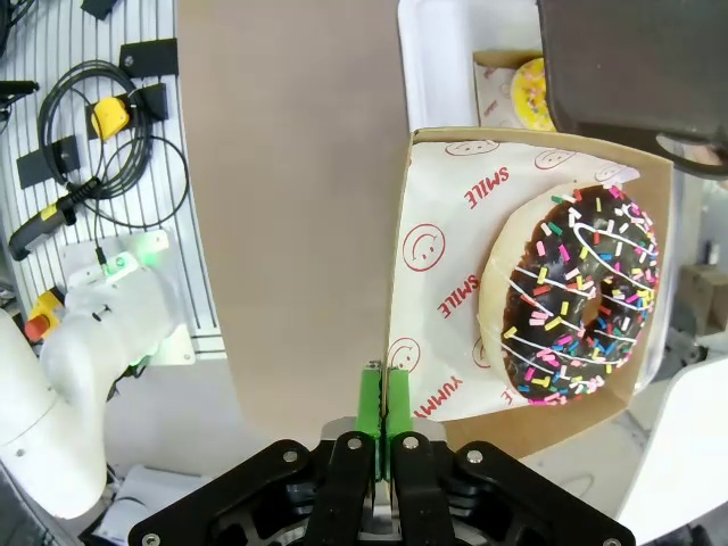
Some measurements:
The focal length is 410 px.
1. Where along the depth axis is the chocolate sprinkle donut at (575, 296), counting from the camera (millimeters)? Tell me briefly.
It's about 135 mm away.
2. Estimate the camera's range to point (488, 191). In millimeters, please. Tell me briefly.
Depth: 147 mm.
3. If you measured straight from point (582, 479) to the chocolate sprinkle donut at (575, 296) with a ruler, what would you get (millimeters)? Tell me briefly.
Approximately 2346 mm.
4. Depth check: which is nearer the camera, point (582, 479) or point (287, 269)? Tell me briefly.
Point (287, 269) is closer.
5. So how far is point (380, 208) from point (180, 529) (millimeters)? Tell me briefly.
It's about 420 mm.
